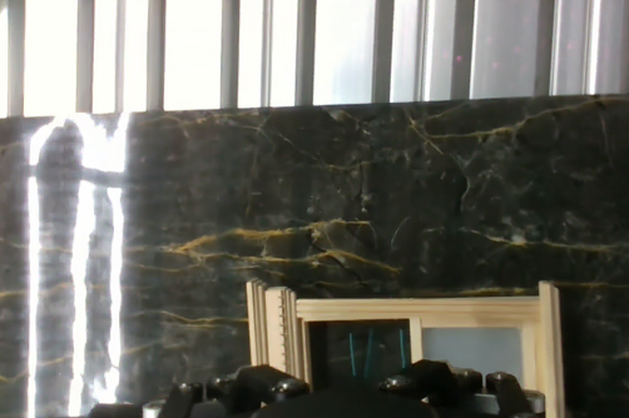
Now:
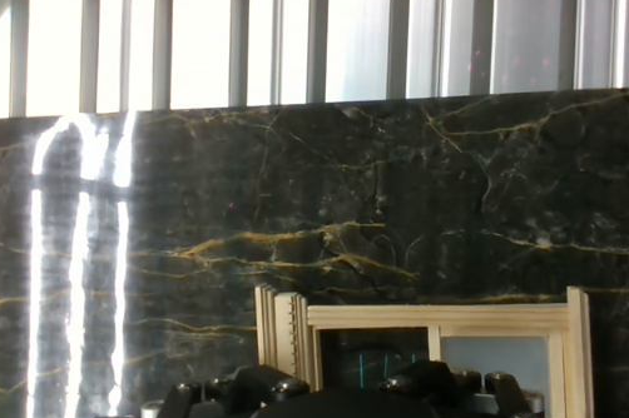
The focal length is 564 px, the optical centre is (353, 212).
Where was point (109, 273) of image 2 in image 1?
[107, 267]
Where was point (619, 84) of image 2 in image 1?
[592, 90]
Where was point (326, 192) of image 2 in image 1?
[314, 190]
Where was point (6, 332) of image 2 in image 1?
[8, 323]
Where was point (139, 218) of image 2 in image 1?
[135, 215]
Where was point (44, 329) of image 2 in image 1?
[45, 321]
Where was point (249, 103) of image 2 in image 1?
[240, 105]
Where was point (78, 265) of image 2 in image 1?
[77, 260]
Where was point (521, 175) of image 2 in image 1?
[498, 176]
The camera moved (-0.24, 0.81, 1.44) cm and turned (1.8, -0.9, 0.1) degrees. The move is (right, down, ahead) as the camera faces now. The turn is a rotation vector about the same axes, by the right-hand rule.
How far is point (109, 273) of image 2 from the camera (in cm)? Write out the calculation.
Match in image 1: (107, 267)
Lens distortion: small
With the camera's turn undone = (107, 267) rotated by (-1.8, 0.9, -0.1) degrees = (117, 285)
Disparity in y = 285 − 273 = 12 px
Pixels from centre = 285 − 212 = 73 px
Depth = (focal length × move down − pixels from centre × move ahead) ÷ disparity = (564 × 0.81 − 73 × 1.44) ÷ 12 = (456.84 − 105.12) ÷ 12 = 351.72 ÷ 12 = 29.3 cm
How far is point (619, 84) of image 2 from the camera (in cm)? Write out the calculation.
Match in image 1: (592, 90)
Lens distortion: small
With the camera's turn undone = (592, 90) rotated by (-1.8, 0.9, -0.1) degrees = (601, 107)
Disparity in y = 107 − 84 = 23 px
Pixels from centre = 107 − 212 = -105 px
Depth = (focal length × move down − pixels from centre × move ahead) ÷ disparity = (564 × 0.81 − (-105) × 1.44) ÷ 23 = (456.84 − (-151.2)) ÷ 23 = 608.04 ÷ 23 = 26.4 cm
